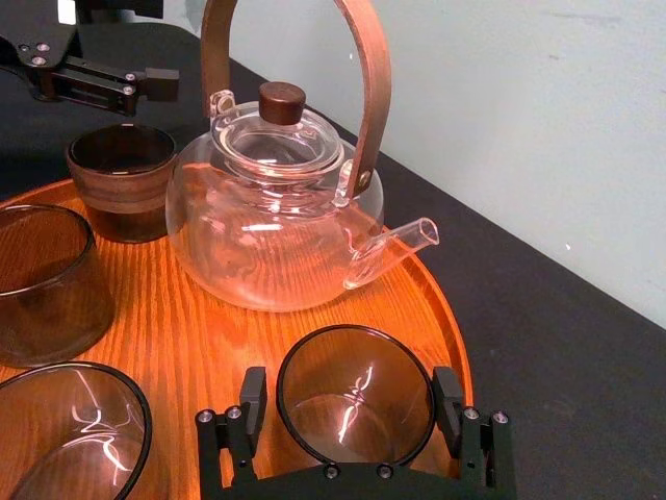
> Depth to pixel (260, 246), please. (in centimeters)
23.5 centimeters
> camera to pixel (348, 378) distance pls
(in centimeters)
20.5 centimeters
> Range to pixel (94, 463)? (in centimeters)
18.6 centimeters
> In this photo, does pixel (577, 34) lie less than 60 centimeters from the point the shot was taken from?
Yes
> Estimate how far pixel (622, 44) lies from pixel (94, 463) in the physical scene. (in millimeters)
404 millimeters
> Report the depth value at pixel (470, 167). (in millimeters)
401 millimeters
